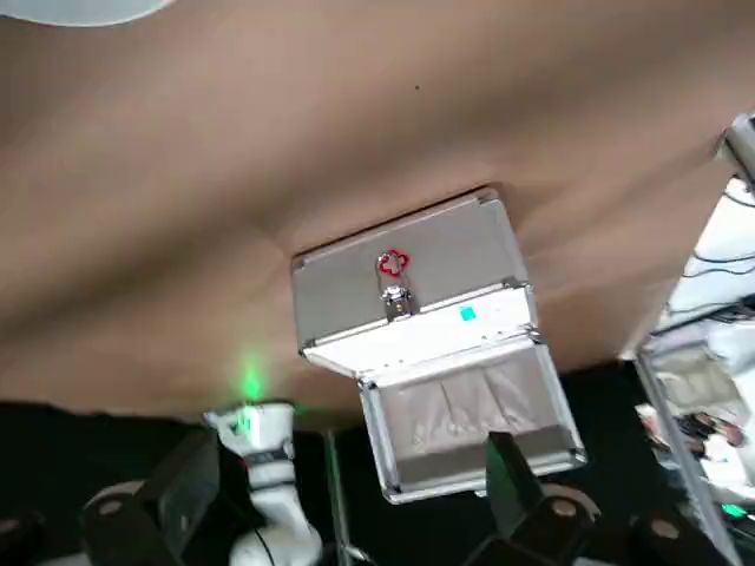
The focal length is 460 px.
In this image, is the kit at pixel 413,300 less than 10 cm from the tips of the fingers? Answer yes or no.

no

